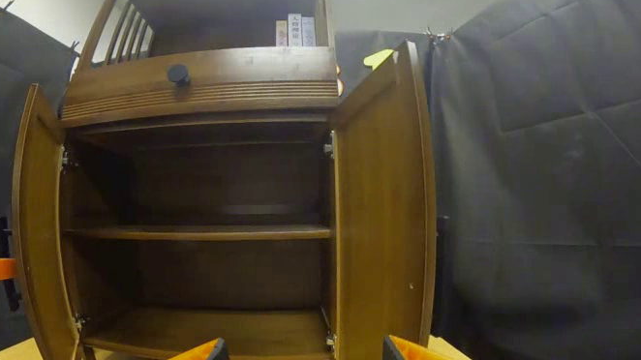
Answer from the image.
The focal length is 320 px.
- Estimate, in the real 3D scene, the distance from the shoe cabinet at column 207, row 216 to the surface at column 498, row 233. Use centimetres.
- 86.3 centimetres
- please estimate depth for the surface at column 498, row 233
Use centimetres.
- 84.0 centimetres
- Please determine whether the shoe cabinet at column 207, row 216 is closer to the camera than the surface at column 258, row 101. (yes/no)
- no
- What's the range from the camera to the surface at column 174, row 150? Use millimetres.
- 800 millimetres
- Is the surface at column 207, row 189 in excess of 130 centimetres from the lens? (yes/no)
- no
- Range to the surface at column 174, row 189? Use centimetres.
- 79.2 centimetres
